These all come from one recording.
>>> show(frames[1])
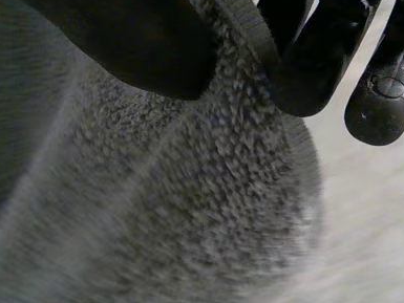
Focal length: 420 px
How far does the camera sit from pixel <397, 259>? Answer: 0.594 meters.
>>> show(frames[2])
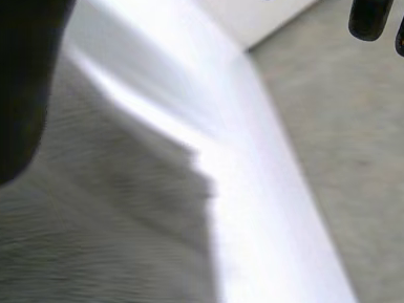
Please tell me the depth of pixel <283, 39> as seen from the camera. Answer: 0.851 meters.
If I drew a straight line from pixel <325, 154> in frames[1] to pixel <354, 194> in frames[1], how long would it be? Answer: 0.078 meters.
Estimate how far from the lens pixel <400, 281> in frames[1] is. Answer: 0.581 meters.
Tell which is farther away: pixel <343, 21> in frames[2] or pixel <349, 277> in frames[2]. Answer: Pixel <343, 21> in frames[2].
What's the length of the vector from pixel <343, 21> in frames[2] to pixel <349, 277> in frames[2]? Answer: 0.475 meters.
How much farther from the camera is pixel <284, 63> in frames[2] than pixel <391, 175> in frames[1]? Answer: 0.178 meters.
